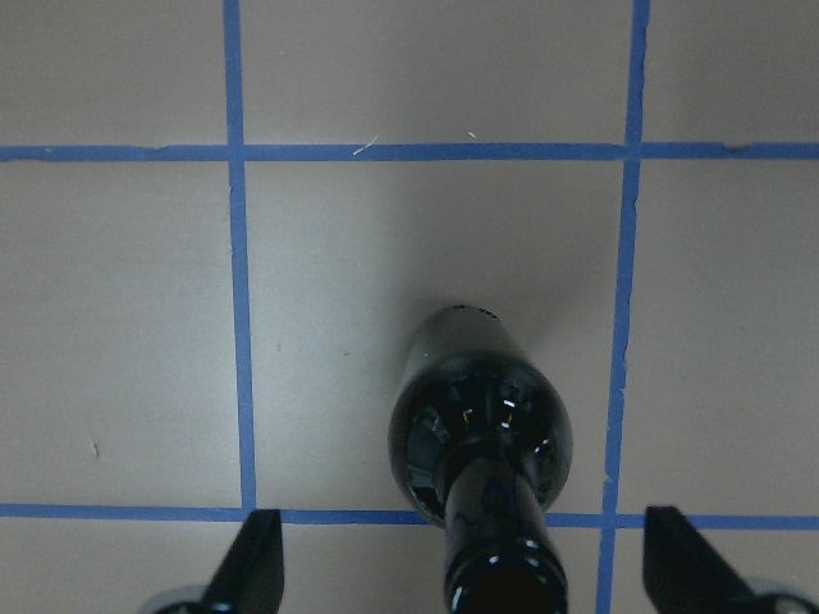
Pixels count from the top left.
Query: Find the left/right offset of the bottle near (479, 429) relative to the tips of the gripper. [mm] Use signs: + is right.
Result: 11
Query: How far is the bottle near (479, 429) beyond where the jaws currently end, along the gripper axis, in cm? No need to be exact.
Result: 5
